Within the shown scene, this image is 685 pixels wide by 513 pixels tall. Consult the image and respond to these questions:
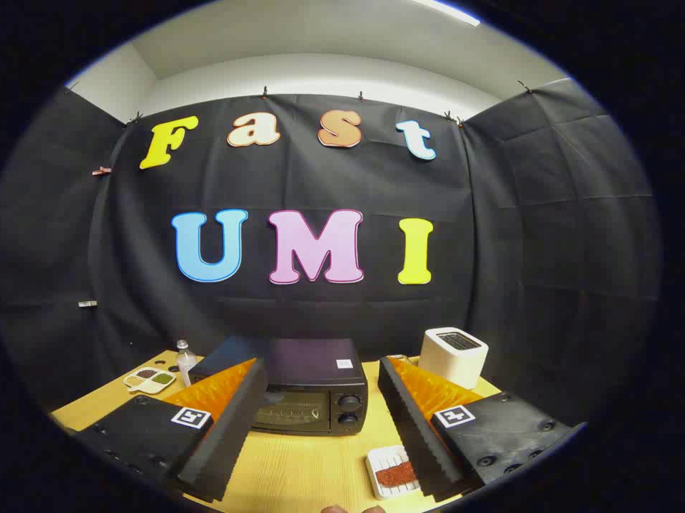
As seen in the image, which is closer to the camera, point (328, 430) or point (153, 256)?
point (328, 430)

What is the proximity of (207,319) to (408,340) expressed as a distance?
0.838 m

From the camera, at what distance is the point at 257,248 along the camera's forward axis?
33.15 inches

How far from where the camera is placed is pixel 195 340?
757mm

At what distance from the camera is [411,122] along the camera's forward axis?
0.975 metres

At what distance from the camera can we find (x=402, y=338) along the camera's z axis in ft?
2.977

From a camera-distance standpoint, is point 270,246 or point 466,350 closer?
point 466,350

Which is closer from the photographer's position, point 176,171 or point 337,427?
point 337,427

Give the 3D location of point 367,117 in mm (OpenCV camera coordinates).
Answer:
(136, -771, 941)

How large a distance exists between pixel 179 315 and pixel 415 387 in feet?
3.189

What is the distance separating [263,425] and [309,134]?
1.154 m

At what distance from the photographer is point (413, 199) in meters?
0.950

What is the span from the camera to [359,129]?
3.057 feet

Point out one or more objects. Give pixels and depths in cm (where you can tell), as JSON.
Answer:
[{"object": "reddish-brown food", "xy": [395, 473]}, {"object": "small clear bottle", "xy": [185, 361]}, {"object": "white toaster", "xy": [453, 356], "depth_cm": 47.2}, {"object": "light wooden bench", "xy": [301, 467]}, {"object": "black toaster oven", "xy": [310, 393], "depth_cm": 32.9}]

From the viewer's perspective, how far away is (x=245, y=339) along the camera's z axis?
0.515 m

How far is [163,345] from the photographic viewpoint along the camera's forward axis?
71.4cm

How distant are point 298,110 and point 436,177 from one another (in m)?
0.738

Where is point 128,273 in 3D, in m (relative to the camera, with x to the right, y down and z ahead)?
(-0.912, 0.070, 0.688)
